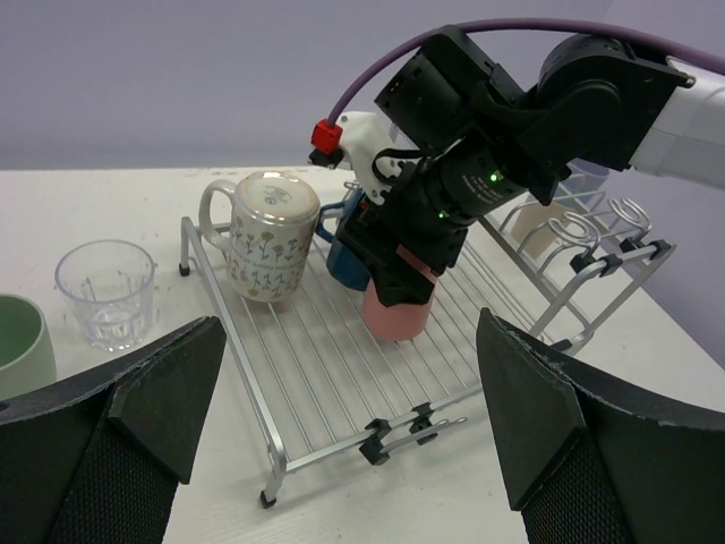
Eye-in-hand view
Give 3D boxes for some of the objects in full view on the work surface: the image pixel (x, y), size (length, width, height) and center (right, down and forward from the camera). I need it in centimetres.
- clear plastic cup: [107, 286], [8.0, 7.8, 8.5], [-25.6, 2.8, 45.1] cm

